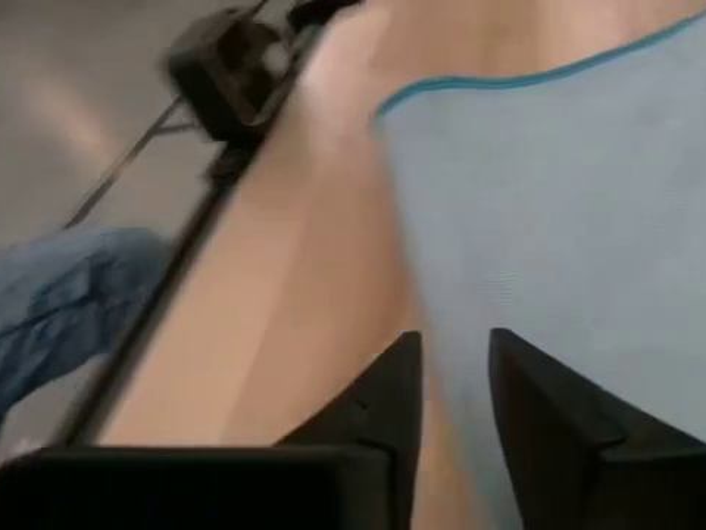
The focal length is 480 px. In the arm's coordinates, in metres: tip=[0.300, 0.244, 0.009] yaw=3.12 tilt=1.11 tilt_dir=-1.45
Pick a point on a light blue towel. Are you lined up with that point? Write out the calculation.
Light blue towel: pixel (636, 189)
Where the gripper would land, going straight down: (471, 394)
Gap right in the image ≈ 0.061 m
Gap up in the image ≈ 0.065 m
Image right, in the arm's axes = (cos(yaw), sin(yaw)) = (cos(3.12), sin(3.12)) = (-1.000, 0.022)
Image up, in the arm's axes = (-sin(yaw), cos(yaw)) = (-0.022, -1.000)
Move = gap right * image right + gap up * image up = 0.061 * (-1.000, 0.022) + 0.065 * (-0.022, -1.000) = (-0.062, -0.064) m
New position = tip + move = (0.300, 0.244) + (-0.062, -0.064) = (0.238, 0.180) m
Length of the move = sqrt((-0.062)^2 + (-0.064)^2) = 0.089 m
Lined up (within 0.02 m)? 0.089 >= 0.02, so no
